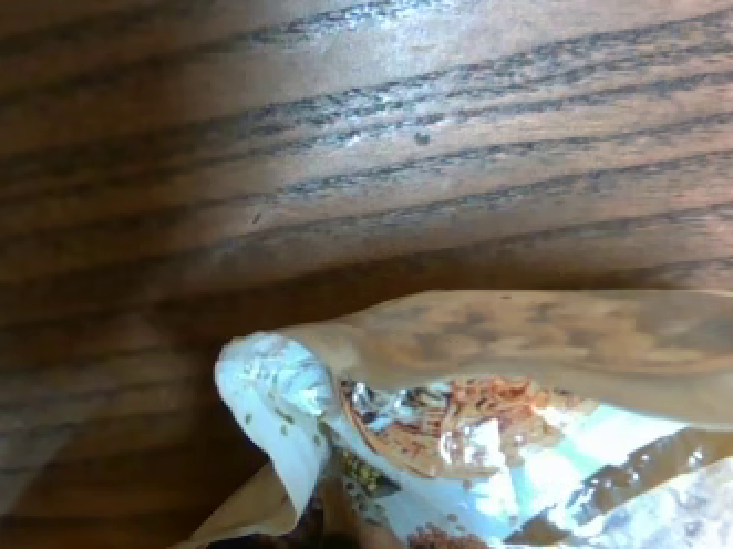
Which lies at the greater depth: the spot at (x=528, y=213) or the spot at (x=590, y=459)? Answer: the spot at (x=528, y=213)
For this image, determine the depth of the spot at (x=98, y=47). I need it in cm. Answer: 8.4 cm
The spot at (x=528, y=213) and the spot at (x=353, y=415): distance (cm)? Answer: 4.0 cm
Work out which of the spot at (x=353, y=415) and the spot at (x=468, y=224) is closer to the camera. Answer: the spot at (x=353, y=415)
